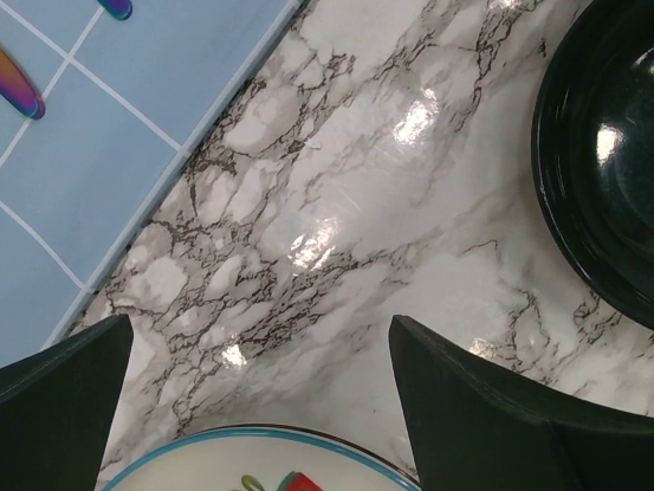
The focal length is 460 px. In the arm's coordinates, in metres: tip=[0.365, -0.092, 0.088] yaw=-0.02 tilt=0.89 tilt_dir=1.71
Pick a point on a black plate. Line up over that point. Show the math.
Black plate: pixel (595, 108)
Going straight down, the gripper lands at: (294, 308)
Gap right in the image ~ 0.123 m
Gap up in the image ~ 0.082 m
Image right, in the arm's axes = (cos(yaw), sin(yaw)) = (cos(-0.02), sin(-0.02)) = (1.000, -0.020)
Image up, in the arm's axes = (-sin(yaw), cos(yaw)) = (0.020, 1.000)
Move = gap right * image right + gap up * image up = 0.123 * (1.000, -0.020) + 0.082 * (0.020, 1.000) = (0.125, 0.080) m
New position = tip + move = (0.365, -0.092) + (0.125, 0.080) = (0.490, -0.012) m
Length of the move = sqrt(0.125**2 + 0.080**2) = 0.148 m
Lined up to begin with (within 0.02 m)? 0.148 >= 0.02, so no
